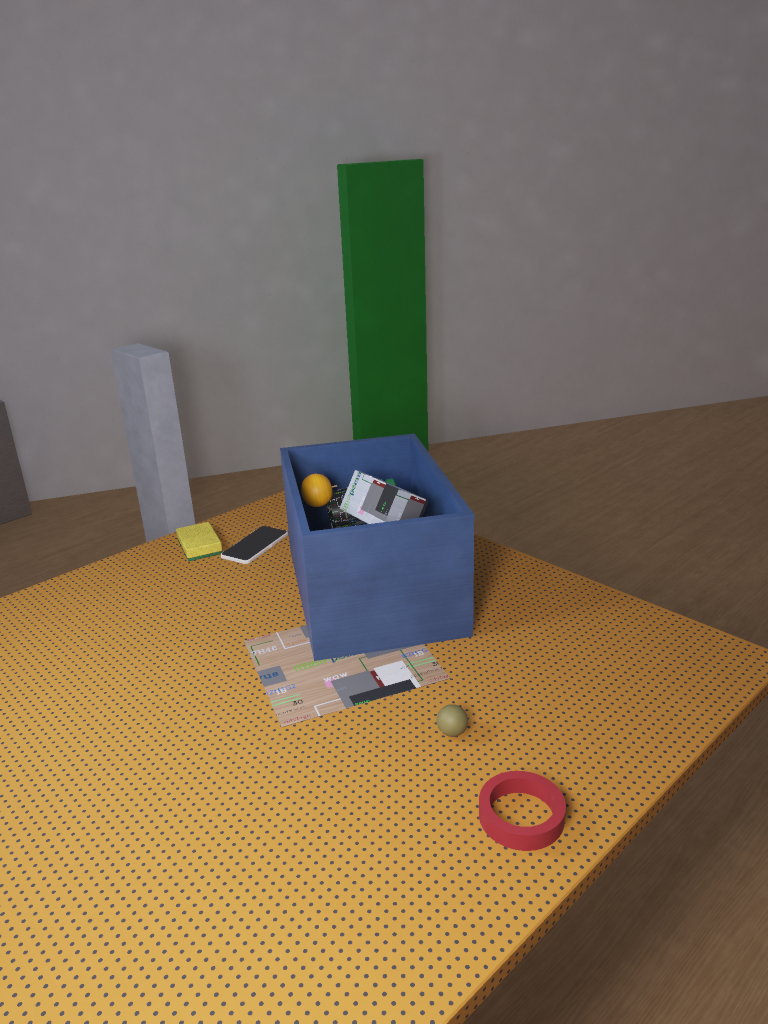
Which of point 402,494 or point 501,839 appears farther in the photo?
point 402,494

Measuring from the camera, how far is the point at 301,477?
1.51 m

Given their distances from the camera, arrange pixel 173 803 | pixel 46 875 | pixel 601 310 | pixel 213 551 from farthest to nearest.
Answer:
1. pixel 601 310
2. pixel 213 551
3. pixel 173 803
4. pixel 46 875

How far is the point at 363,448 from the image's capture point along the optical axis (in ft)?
4.97

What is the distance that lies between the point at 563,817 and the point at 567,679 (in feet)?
0.97

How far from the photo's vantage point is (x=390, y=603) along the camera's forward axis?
1.23 m

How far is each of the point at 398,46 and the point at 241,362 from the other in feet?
5.02

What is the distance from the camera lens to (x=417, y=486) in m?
1.51

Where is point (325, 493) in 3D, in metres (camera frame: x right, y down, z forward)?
(-0.103, -0.033, 1.404)

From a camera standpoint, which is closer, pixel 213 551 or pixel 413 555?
pixel 413 555

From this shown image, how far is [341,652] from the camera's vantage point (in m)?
1.25

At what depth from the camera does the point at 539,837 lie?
0.90m

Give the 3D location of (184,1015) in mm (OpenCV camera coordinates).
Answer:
(-188, 473, 747)

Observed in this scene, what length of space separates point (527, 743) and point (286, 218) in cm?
305.5

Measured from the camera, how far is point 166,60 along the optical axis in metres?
3.20

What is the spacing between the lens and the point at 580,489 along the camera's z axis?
142.33 inches

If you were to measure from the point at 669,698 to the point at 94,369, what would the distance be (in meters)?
3.13
